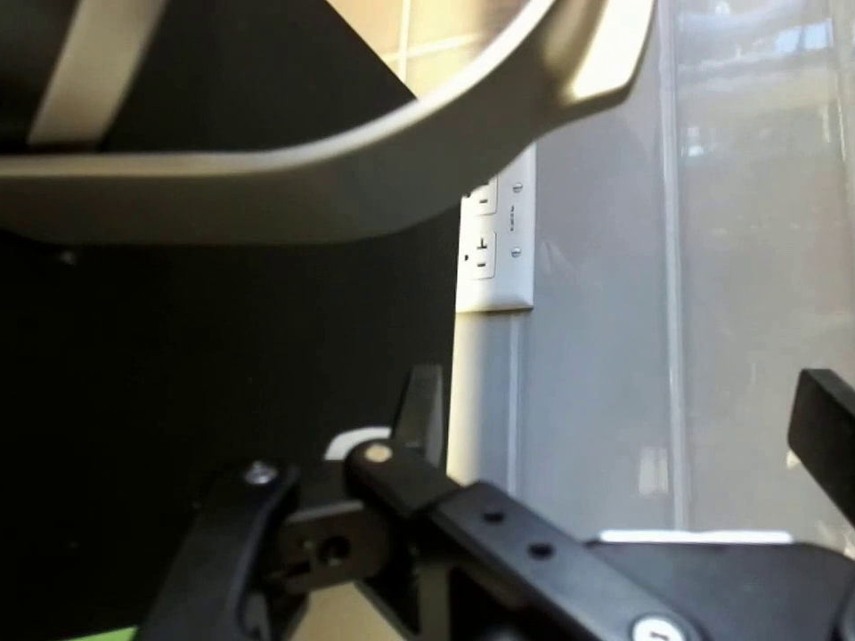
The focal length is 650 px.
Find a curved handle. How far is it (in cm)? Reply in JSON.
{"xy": [354, 185], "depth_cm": 10.9}
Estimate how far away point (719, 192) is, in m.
0.405
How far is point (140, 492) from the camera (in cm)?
15.8
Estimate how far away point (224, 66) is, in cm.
19.4
